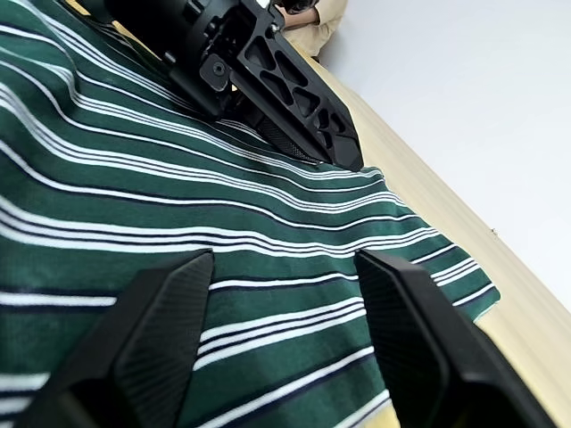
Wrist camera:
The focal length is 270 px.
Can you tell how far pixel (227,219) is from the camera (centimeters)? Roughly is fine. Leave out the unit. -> 13
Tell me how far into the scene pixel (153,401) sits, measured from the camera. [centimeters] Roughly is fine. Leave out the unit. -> 6
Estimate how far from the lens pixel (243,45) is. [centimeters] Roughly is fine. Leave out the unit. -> 16
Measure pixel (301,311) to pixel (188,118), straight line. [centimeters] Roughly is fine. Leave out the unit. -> 13
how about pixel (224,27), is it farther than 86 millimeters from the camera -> yep
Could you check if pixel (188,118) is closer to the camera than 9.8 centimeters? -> nope
